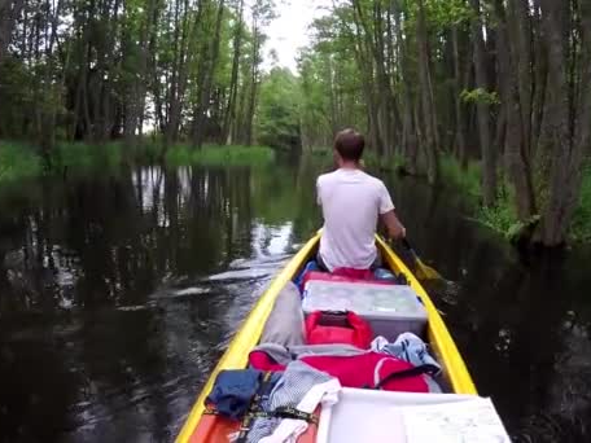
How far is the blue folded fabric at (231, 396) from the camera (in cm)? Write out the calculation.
Edges: (251, 367), (229, 417)
Real size ≈ 23.4 cm
Apparent size = √((251 - 229)² + (417 - 367)²) = 55 px
Focal length ≈ 640 px
Depth = focal length × real size / apparent size = 640 × 23.4 / 55 = 272.3 cm
